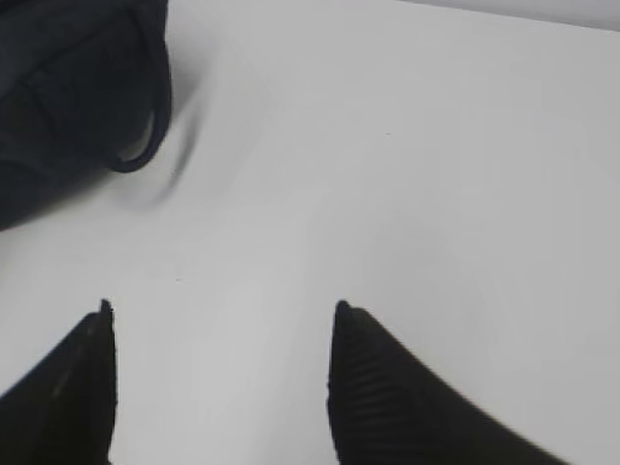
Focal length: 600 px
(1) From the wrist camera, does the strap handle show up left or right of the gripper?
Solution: Left
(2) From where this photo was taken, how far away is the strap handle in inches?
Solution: 18.4 inches
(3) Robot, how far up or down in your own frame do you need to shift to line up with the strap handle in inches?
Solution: 0.2 inches up
